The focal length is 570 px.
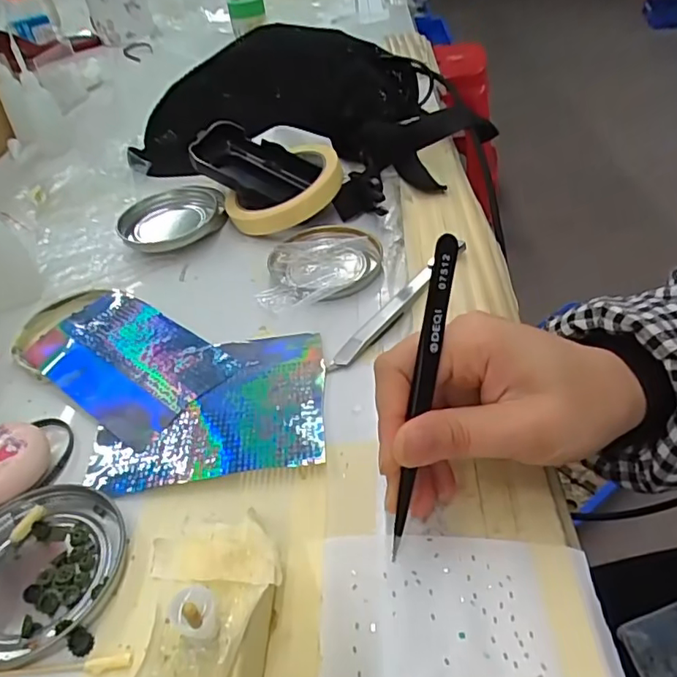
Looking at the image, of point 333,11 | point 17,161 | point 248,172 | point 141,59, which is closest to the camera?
point 248,172

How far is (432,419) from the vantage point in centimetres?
22.3

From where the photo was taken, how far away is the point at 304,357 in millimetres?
333

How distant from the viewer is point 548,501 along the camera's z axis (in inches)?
9.90

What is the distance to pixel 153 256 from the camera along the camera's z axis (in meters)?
0.433

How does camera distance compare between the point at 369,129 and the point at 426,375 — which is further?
the point at 369,129

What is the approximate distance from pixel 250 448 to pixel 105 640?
9.9cm

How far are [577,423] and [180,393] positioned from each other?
20.5 cm

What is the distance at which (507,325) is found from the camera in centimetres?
23.9

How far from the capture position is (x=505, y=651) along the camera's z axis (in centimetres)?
20.7

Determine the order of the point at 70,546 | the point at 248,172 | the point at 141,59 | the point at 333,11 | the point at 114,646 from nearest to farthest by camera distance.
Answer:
the point at 114,646 < the point at 70,546 < the point at 248,172 < the point at 141,59 < the point at 333,11

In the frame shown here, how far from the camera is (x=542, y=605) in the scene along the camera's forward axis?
0.714ft

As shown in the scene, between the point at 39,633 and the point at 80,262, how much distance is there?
0.284 metres

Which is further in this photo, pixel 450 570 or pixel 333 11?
pixel 333 11

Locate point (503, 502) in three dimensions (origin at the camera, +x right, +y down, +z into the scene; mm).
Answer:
(73, 73, 253)

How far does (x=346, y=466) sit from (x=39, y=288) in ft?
0.909

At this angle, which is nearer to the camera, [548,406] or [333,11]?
[548,406]

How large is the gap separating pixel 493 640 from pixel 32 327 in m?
0.328

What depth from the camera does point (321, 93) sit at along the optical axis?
53.5cm

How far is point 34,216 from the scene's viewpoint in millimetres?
502

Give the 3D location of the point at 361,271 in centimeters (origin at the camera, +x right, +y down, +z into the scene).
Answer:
(1.6, -4.5, 38.6)

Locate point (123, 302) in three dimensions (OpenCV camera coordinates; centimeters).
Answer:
(-14.3, -2.4, 37.9)

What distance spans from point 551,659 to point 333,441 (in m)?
0.131
